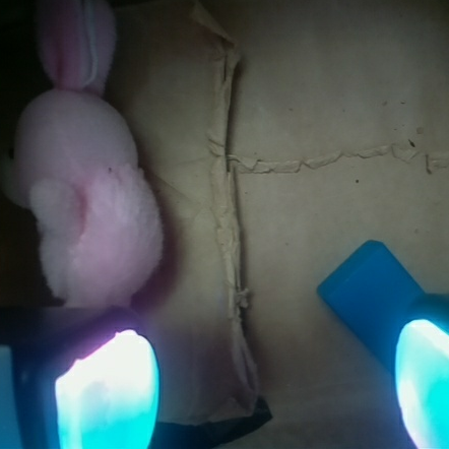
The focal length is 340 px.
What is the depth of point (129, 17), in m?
0.111
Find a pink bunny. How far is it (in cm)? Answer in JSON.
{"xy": [85, 205], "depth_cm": 8.8}
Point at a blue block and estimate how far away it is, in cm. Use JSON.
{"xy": [369, 285], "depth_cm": 12.1}
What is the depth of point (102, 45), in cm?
9.7
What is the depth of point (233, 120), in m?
0.124
